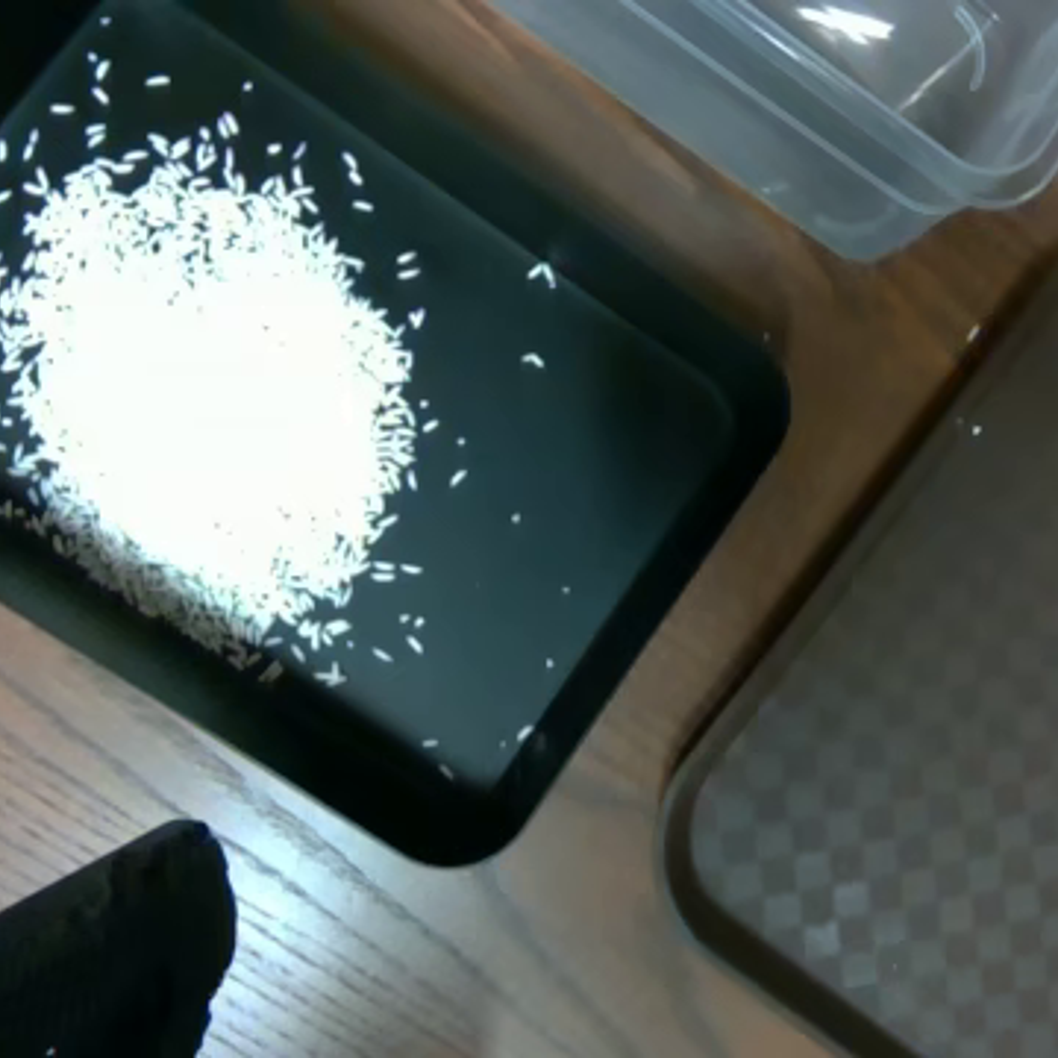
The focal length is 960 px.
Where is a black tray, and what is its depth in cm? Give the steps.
Pixel: (609, 445)
Edges: (65, 638), (406, 89)
Apparent size = √((406 − 65)² + (638 − 89)²) = 646 px
Actual size ≈ 20.6 cm
Distance from the camera = focal length × actual size ÷ apparent size = 960 × 20.6 ÷ 646 = 30.6 cm
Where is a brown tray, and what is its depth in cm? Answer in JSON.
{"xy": [1027, 686], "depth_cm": 34.0}
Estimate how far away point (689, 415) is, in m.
0.33
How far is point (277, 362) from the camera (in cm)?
30.9
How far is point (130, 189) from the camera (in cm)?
30.4
